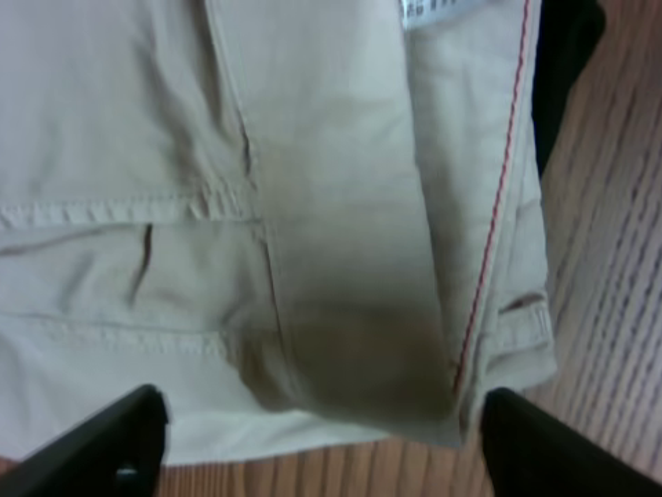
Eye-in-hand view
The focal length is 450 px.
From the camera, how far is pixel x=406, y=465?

~17 centimeters

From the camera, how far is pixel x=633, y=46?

~12 centimeters

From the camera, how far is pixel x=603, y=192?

~13 centimeters

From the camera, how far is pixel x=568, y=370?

~15 centimeters

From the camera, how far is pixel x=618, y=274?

~14 centimeters

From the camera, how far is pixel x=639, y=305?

~14 centimeters

